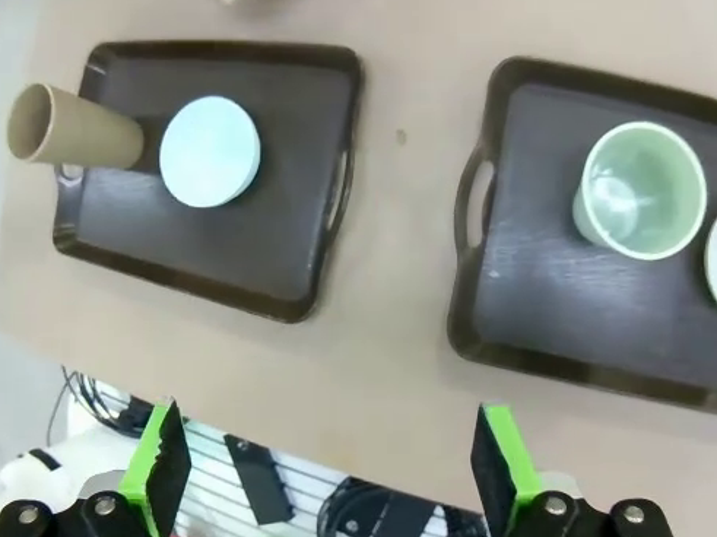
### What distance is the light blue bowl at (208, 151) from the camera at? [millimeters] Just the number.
519

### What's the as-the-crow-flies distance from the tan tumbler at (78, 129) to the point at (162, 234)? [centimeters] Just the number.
16.6

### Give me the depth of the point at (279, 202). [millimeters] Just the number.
553

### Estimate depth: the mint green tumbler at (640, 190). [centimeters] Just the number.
43.6

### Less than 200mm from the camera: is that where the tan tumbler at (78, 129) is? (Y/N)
N

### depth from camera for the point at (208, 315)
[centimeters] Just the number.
58.8

